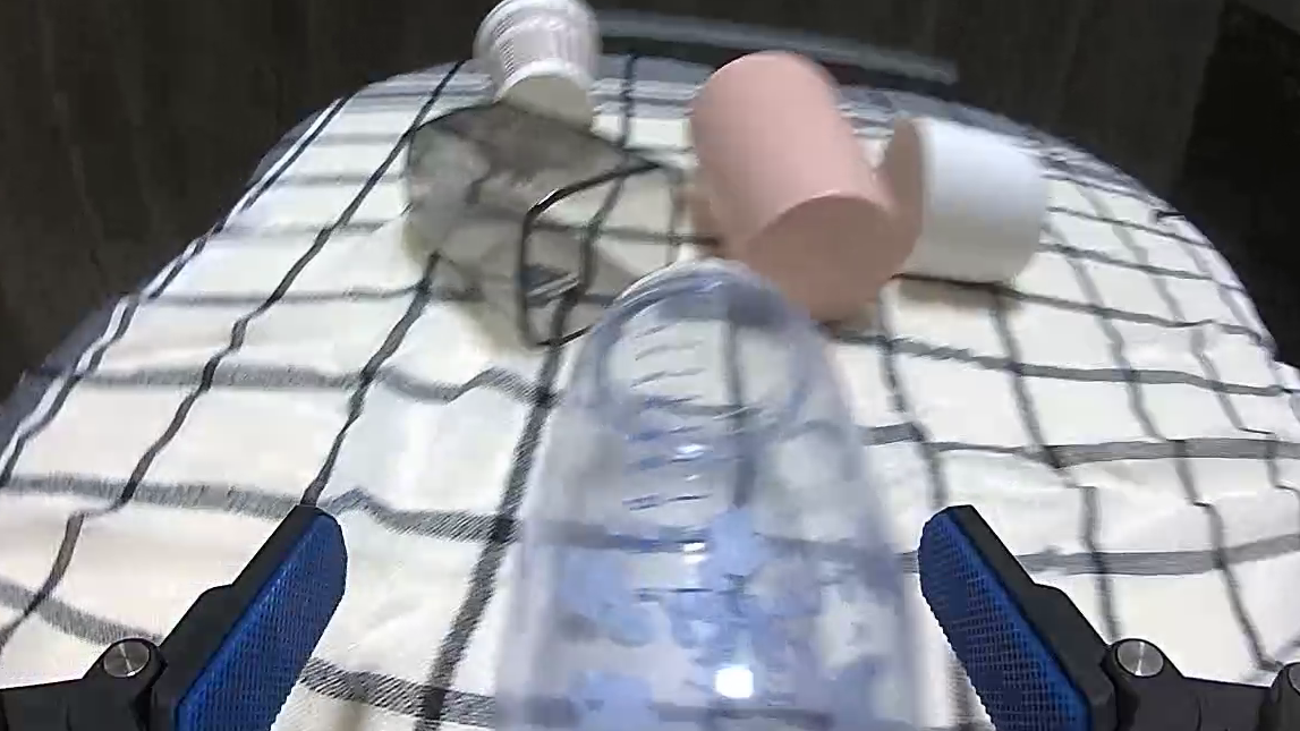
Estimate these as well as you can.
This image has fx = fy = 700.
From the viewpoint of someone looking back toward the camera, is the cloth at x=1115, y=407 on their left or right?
Left
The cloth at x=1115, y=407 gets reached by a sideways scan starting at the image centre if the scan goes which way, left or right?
Right
